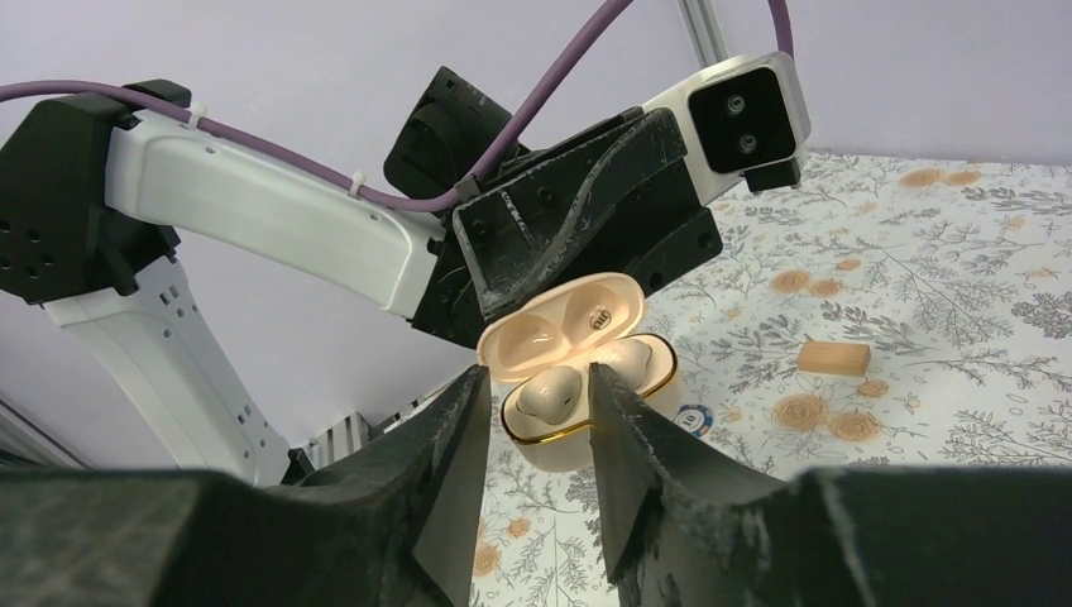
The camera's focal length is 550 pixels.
how wide the small pale earbud located at (549, 395) is (centimeters)? The width across the small pale earbud located at (549, 395) works out to 1.5 centimeters.
How far off is the floral cloth from whoever took this picture (centimeters)? The camera sees the floral cloth at a depth of 51.0 centimeters.
Say the depth of the charging case. [centimeters] The distance between the camera and the charging case comes out to 16.3 centimeters.
